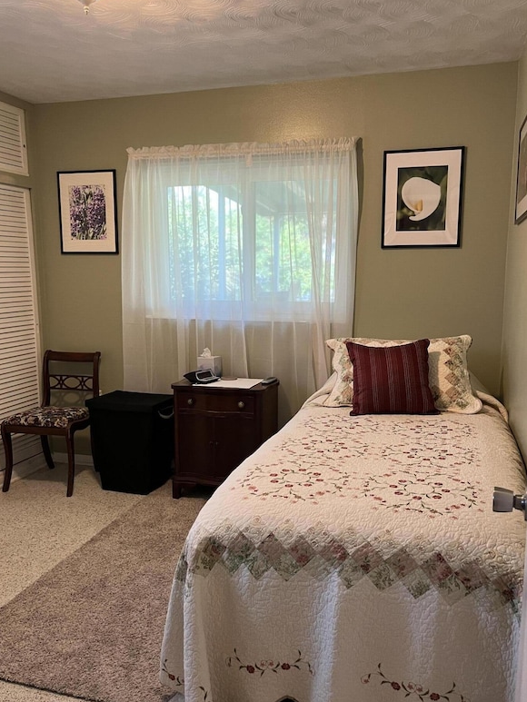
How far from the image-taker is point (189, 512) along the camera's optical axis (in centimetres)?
334

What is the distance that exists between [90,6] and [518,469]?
2590 millimetres

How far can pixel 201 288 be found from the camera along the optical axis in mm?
3800

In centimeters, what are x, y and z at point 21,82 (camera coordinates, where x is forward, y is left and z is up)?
(359, 150, 166)

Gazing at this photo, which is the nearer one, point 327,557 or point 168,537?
point 327,557

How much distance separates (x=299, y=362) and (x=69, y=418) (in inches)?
59.5

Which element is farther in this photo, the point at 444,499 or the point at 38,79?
the point at 38,79

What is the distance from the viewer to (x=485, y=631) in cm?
142

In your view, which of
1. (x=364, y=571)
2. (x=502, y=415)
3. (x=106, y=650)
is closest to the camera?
(x=364, y=571)

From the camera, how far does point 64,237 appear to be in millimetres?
4138

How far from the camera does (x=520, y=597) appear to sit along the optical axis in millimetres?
1384

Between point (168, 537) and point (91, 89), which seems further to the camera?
point (91, 89)

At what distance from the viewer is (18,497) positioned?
362cm

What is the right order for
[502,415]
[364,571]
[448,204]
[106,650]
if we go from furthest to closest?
[448,204] > [502,415] > [106,650] > [364,571]

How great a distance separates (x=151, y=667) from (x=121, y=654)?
5.5 inches

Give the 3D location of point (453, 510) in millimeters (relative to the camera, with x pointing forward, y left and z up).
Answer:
(1592, -536, -450)

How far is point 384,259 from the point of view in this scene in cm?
350

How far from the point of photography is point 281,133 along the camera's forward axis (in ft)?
11.8

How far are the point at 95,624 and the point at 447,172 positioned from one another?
2.94m

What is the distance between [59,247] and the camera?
416 cm

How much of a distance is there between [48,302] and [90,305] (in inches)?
14.1

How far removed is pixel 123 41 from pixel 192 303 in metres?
1.56

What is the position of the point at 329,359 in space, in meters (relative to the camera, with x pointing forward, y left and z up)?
(3.59, -0.42, -0.05)
